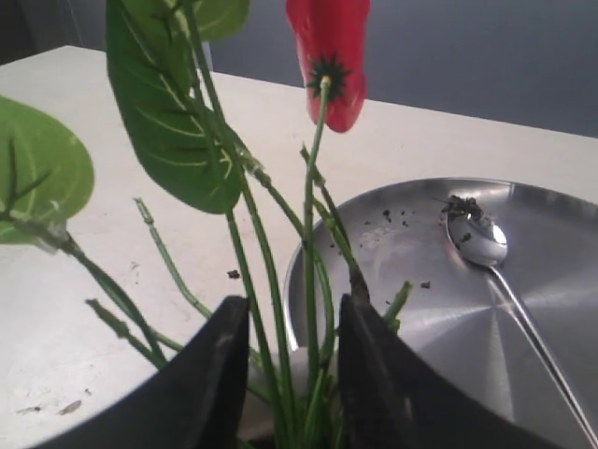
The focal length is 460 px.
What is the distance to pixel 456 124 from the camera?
50.5 centimetres

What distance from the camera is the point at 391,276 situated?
315 millimetres

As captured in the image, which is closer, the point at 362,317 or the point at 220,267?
the point at 362,317

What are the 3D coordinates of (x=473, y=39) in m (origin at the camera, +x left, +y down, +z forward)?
(-0.287, -0.270, 0.759)

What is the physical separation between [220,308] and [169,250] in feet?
0.865

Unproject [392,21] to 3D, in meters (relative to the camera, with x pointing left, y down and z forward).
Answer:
(-0.165, -0.317, 0.802)

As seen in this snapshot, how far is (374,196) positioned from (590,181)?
190 millimetres

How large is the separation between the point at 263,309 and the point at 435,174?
8.47 inches

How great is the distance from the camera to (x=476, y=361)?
0.841 ft

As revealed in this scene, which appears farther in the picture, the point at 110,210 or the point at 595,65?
the point at 595,65

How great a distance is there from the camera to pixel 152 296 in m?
0.316

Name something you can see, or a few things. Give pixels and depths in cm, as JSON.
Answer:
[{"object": "red flower", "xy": [329, 47], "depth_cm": 22.9}]

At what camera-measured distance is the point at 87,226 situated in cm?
38.8

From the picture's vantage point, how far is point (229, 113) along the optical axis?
1.877 feet

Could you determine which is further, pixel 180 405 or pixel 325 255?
pixel 325 255

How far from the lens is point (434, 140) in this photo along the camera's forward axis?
1.566 feet

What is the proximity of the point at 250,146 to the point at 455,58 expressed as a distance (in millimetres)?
470

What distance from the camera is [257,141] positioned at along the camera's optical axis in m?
0.504
